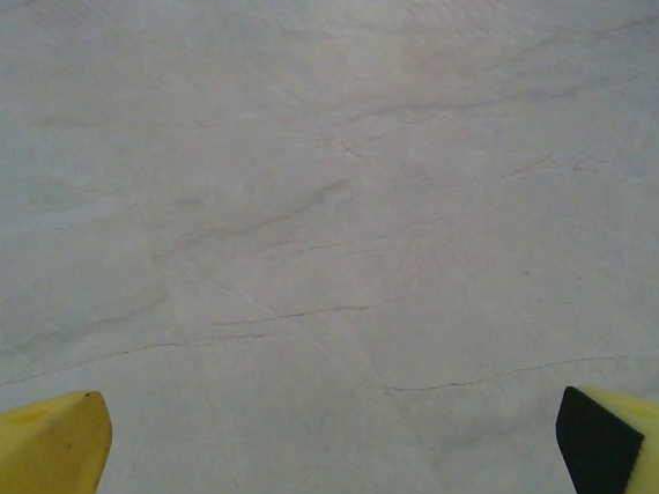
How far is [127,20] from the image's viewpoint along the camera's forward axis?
344 mm

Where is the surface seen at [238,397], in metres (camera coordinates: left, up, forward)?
(0.032, -0.052, 0.158)

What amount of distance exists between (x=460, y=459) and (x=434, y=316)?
0.051 m

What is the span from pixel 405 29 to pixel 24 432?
0.312 metres

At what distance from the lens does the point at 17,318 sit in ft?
0.603

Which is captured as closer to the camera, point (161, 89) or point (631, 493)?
point (631, 493)

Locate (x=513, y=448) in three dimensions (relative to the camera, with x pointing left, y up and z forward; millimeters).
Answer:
(-58, -63, 143)

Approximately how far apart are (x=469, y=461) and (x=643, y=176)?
0.520 ft

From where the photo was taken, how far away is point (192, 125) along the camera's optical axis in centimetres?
25.6

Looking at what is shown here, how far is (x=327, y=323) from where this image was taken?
0.571ft

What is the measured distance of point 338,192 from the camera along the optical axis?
8.50 inches

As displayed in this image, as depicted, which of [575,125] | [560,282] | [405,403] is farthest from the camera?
[575,125]

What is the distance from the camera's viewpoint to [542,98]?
9.85 inches

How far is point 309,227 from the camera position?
204 mm

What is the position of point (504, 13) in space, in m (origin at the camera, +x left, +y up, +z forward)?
(-0.122, 0.162, 0.312)

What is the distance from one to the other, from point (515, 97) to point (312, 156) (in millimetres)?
120

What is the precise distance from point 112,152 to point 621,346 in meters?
0.253

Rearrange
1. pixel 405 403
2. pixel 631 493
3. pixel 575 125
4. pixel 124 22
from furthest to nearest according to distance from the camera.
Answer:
pixel 124 22, pixel 575 125, pixel 405 403, pixel 631 493

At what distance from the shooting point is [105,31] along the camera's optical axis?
13.20 inches

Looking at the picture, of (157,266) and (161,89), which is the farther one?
(161,89)

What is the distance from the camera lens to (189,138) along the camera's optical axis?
249mm

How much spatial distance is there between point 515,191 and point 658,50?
0.525ft

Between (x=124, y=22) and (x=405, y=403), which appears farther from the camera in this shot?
(x=124, y=22)
